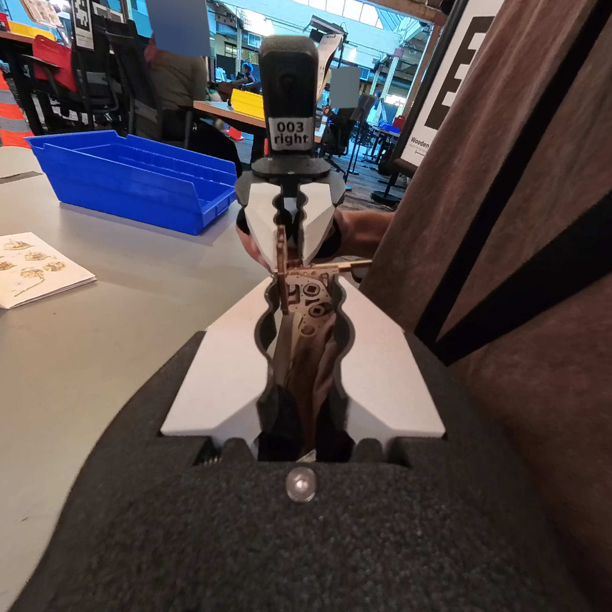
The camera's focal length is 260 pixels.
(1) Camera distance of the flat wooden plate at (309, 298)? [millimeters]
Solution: 143 millimeters
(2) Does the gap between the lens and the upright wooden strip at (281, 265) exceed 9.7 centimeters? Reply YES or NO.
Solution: YES
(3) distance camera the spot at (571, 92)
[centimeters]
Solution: 11.5 centimeters
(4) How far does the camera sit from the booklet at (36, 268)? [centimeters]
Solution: 33.8 centimeters
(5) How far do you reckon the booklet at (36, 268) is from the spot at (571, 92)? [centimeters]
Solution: 52.6 centimeters
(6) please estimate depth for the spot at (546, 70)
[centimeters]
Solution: 13.3 centimeters
